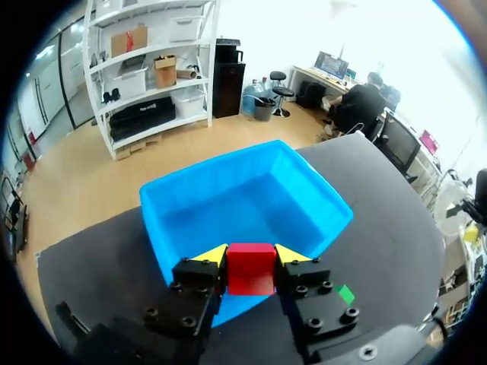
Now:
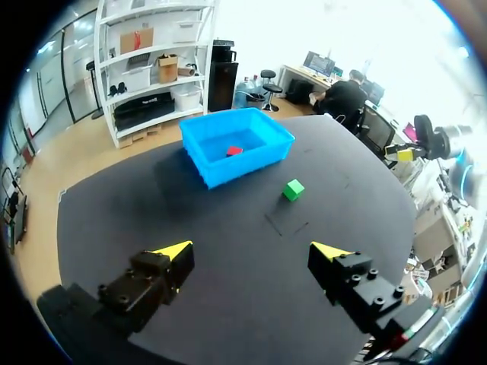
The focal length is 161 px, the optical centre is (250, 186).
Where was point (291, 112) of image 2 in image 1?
[302, 117]
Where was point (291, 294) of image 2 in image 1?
out of view
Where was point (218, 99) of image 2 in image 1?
[224, 104]
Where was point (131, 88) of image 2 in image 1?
[125, 95]
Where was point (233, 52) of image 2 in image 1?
[240, 52]
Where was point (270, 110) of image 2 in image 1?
[281, 116]
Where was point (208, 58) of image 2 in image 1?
[212, 59]
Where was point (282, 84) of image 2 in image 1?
[293, 86]
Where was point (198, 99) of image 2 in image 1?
[202, 105]
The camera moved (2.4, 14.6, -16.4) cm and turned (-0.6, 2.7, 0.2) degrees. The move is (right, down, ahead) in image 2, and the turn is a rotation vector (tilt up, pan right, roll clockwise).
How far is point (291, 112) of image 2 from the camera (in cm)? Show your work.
Same point in image 1: (302, 117)
Lens distortion: too large to triangulate
Estimated depth ~ 232.5 cm
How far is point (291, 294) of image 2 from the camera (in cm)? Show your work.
Same point in image 1: out of view, so can't triangulate
Estimated depth ~ 21.2 cm
